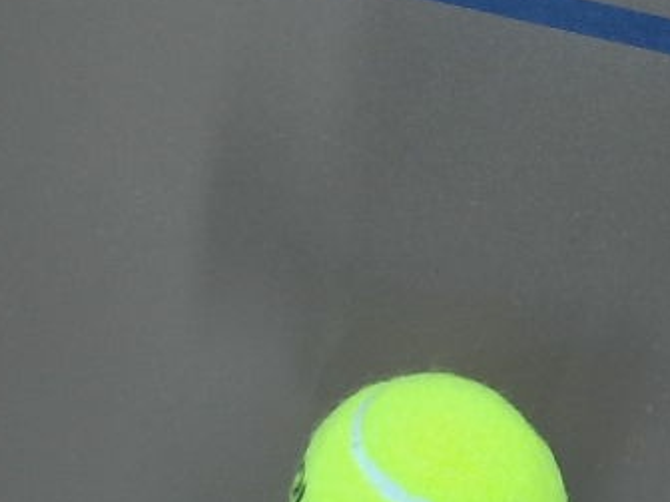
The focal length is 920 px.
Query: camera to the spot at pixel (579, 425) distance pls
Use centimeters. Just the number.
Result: 26.6
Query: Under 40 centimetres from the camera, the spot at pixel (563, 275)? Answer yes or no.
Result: Yes.
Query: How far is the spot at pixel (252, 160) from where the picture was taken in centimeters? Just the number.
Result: 27.7
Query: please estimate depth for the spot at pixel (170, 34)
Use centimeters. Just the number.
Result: 28.0
